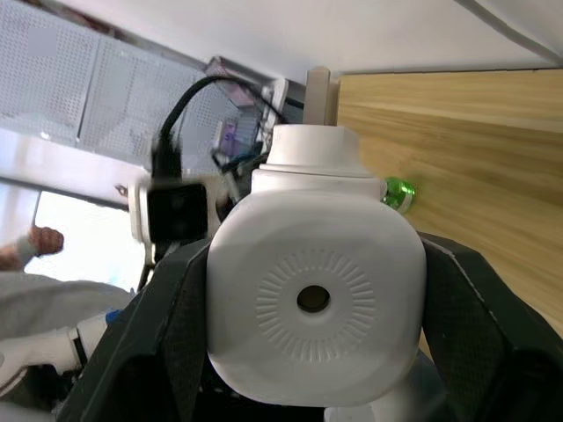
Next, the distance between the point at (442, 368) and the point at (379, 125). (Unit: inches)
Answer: Approximately 20.4 inches.
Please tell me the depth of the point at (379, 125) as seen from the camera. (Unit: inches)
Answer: Approximately 21.7 inches.
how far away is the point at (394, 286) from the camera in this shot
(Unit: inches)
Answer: Approximately 3.3 inches.
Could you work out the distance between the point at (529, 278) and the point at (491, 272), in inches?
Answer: Approximately 11.7 inches.
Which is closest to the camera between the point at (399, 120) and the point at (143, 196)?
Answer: The point at (143, 196).
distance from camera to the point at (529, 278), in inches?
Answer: Approximately 12.0 inches.
